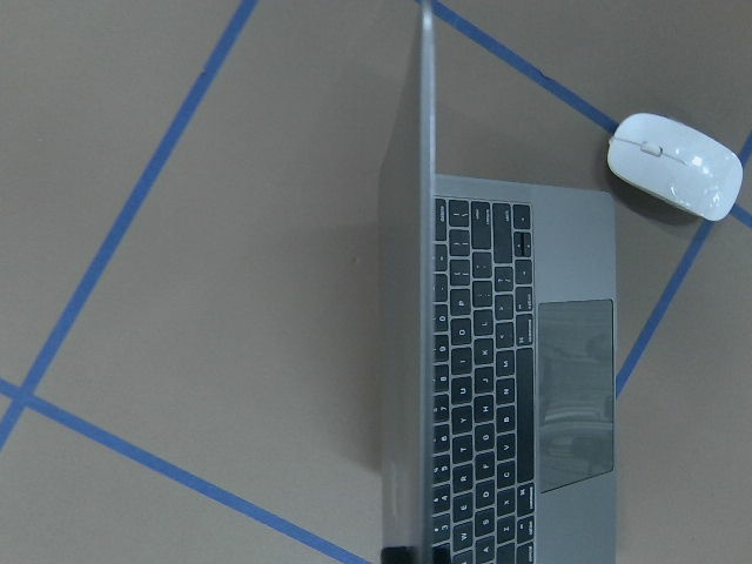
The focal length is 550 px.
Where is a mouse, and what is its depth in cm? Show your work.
Position in the image: (664, 158)
Endpoints: (614, 132), (736, 193)
Apparent size = √((736 - 614)² + (193 - 132)²) = 136 px
Real size ≈ 11.0 cm
Distance = focal length · real size / apparent size = 550 · 11.0 / 136 = 44.5 cm
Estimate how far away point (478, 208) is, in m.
0.39
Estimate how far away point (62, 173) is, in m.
0.39
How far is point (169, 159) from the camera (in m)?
0.40
